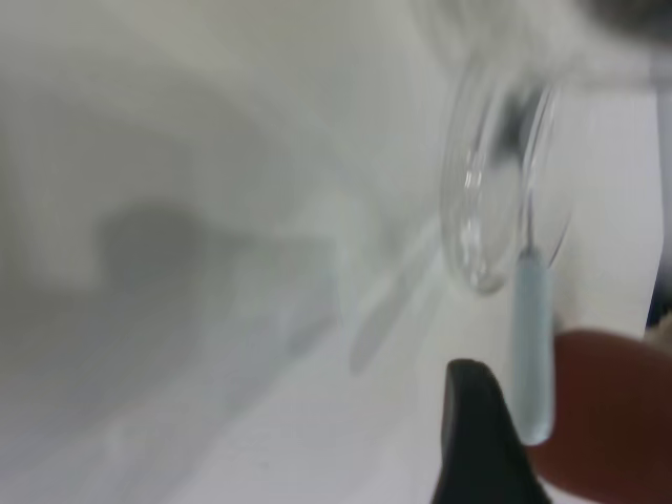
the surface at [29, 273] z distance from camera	92 mm
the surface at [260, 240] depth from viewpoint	136 mm
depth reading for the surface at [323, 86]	143 mm
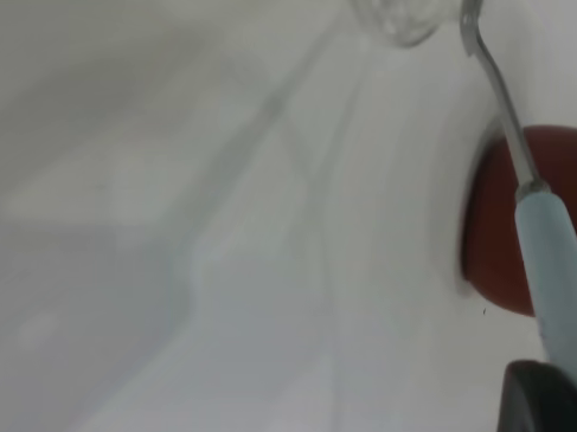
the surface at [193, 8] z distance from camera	146 mm
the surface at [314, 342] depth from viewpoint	224 mm
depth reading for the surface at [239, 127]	167 mm
